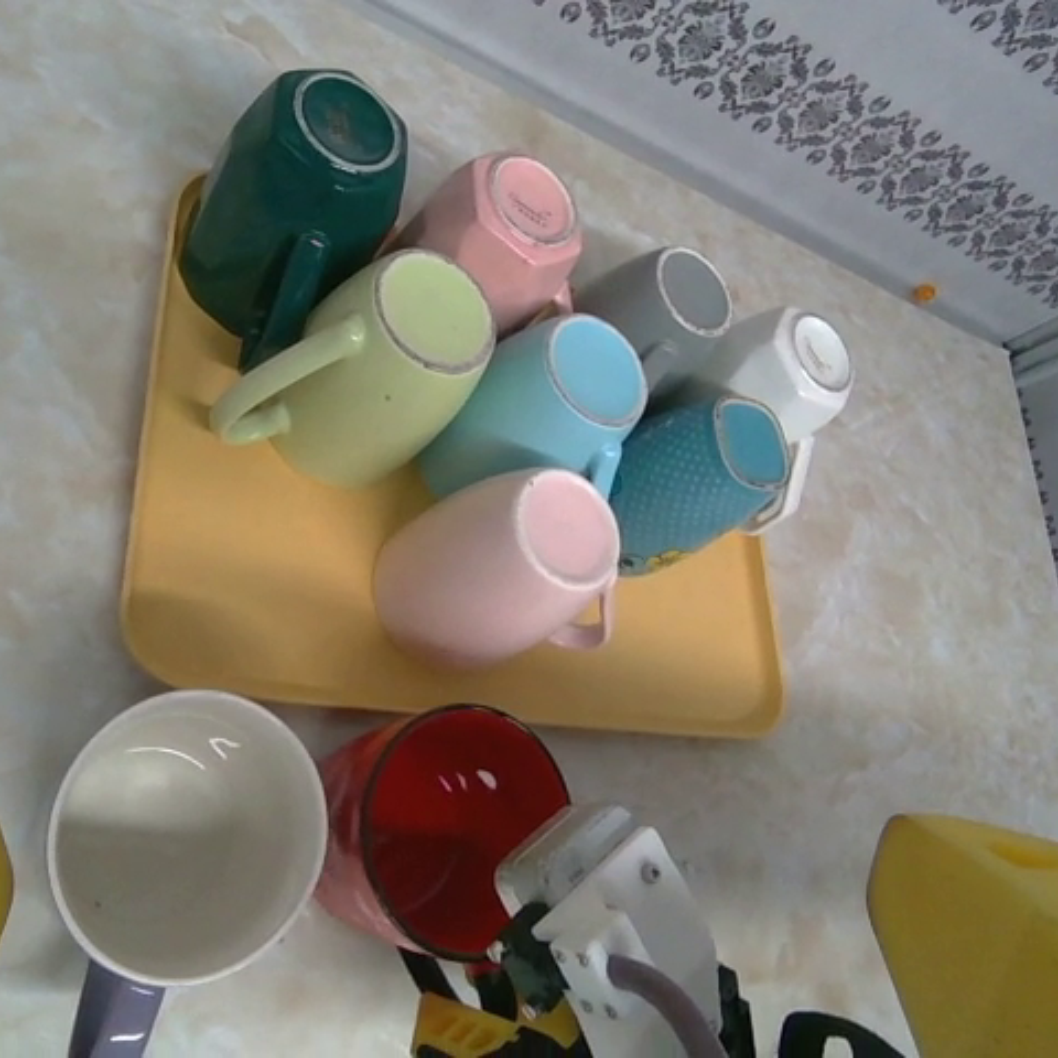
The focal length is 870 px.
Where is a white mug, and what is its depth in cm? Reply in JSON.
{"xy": [184, 836], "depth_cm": 34.1}
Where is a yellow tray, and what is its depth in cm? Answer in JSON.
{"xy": [217, 618], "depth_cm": 37.5}
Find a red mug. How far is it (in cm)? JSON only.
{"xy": [448, 816], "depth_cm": 33.6}
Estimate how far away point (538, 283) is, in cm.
39.5
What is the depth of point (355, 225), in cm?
36.0
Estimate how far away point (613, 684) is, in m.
0.469
